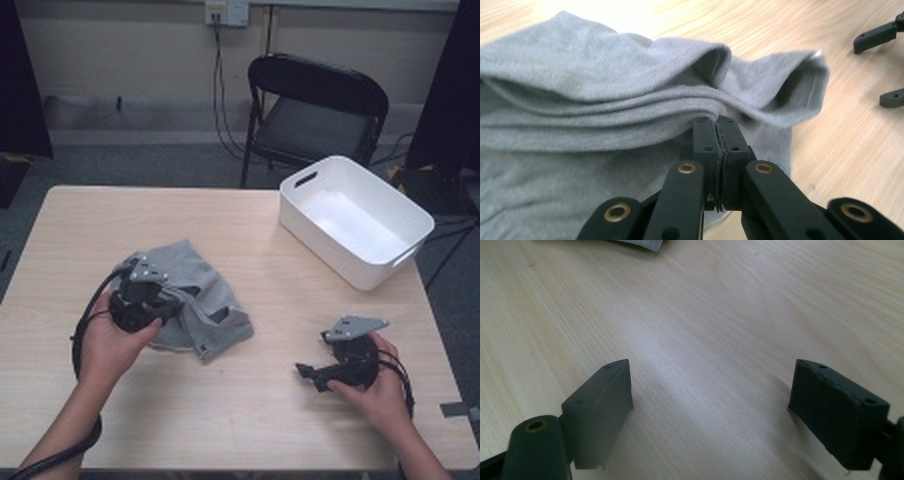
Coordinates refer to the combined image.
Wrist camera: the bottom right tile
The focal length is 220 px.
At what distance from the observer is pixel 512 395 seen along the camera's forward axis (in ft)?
0.349

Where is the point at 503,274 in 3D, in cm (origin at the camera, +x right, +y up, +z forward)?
(-13.0, 5.9, 15.0)

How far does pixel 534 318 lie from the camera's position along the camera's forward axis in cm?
13.0

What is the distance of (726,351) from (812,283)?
80mm

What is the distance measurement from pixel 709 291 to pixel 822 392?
3.64 inches

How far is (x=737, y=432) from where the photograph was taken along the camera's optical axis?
0.318ft

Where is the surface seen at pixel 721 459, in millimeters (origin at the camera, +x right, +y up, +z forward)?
(13, -42, 92)

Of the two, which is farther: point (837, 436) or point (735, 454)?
point (735, 454)

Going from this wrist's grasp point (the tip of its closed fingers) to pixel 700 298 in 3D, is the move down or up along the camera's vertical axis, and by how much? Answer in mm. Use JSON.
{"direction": "up", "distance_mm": 45}

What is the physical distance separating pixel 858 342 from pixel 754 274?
75 millimetres

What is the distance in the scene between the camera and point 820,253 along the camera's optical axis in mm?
157

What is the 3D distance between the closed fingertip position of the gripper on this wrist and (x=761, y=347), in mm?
33

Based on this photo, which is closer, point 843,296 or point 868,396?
point 868,396

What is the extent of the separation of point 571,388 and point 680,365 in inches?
2.19

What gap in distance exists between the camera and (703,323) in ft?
0.417

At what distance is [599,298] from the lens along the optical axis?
13.8cm

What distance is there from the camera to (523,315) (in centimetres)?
13.1

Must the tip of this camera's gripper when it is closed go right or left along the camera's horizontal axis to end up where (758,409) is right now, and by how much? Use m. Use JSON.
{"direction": "right", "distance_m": 0.023}

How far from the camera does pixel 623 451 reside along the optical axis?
9.4cm

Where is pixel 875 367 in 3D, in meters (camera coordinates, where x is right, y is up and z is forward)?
(0.096, -0.004, 0.112)

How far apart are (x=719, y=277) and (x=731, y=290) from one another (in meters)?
0.014

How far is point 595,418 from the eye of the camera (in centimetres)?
6.2

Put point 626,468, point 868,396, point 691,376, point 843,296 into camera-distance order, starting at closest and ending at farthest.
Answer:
1. point 868,396
2. point 626,468
3. point 691,376
4. point 843,296

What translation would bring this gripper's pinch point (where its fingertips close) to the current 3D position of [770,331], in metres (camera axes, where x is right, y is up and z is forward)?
(0.036, 0.023, 0.011)

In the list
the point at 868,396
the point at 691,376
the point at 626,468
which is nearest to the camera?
the point at 868,396

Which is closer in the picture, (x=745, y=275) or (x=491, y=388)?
(x=491, y=388)
